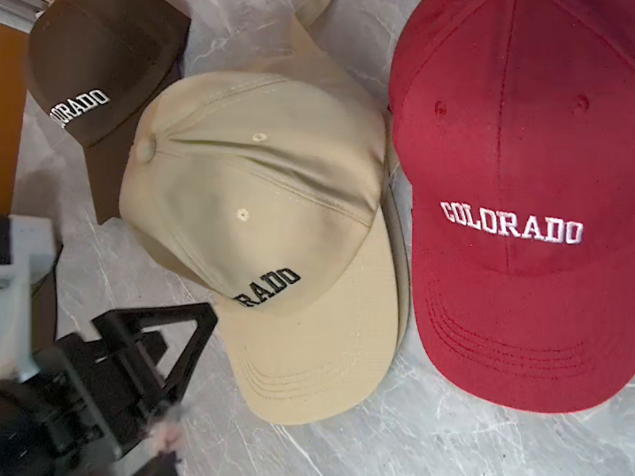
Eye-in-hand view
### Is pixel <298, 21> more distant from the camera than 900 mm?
Nope.

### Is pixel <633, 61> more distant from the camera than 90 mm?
Yep.

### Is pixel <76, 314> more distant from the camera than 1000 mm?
Nope.

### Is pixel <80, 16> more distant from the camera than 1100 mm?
Nope.

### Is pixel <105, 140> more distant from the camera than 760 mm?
Nope.

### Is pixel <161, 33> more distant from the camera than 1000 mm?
Nope.

